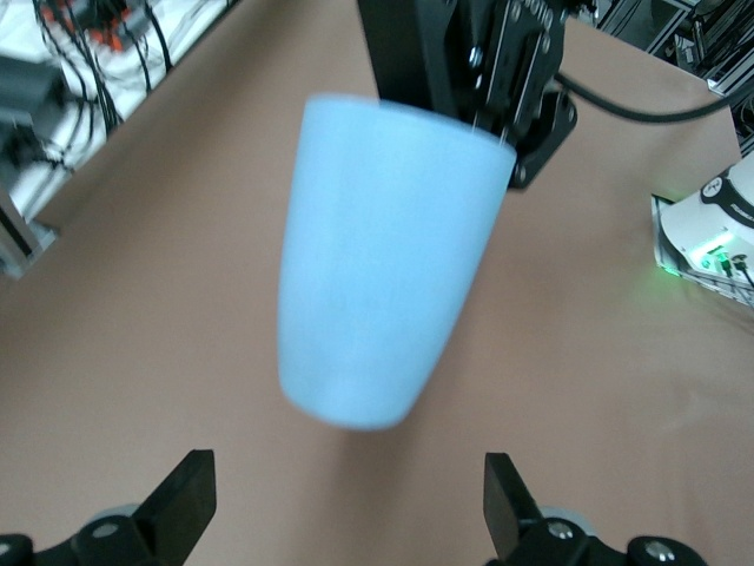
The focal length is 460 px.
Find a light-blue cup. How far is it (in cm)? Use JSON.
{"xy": [398, 191], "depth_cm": 19.2}
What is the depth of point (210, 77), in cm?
77.8
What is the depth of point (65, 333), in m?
0.52
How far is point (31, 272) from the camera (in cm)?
54.4
